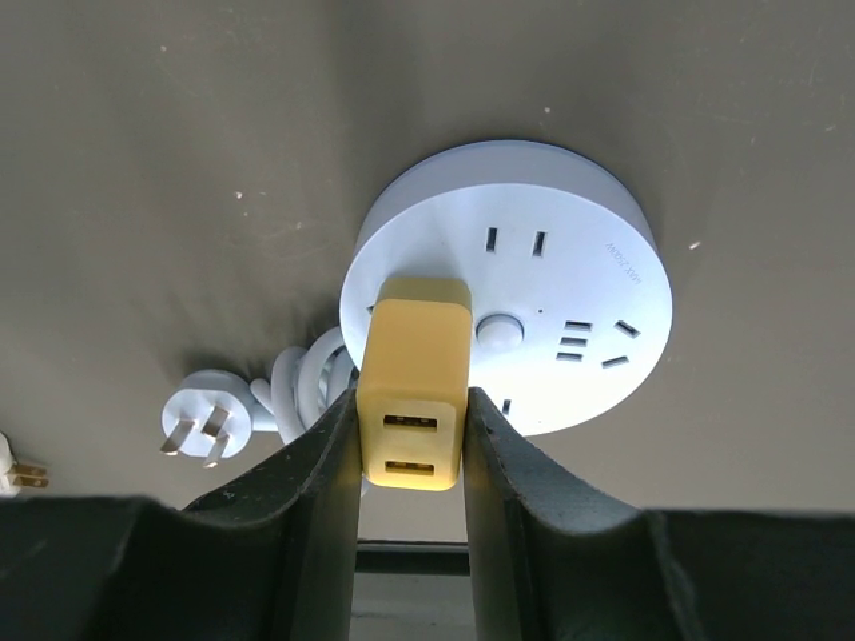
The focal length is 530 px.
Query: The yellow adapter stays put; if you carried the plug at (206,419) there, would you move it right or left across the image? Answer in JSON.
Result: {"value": "right"}
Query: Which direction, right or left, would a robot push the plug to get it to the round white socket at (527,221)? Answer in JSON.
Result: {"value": "right"}
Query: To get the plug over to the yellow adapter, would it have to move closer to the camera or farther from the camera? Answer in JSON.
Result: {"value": "closer"}
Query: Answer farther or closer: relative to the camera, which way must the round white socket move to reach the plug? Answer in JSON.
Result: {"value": "farther"}
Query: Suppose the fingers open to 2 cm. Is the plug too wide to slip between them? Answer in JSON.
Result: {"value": true}
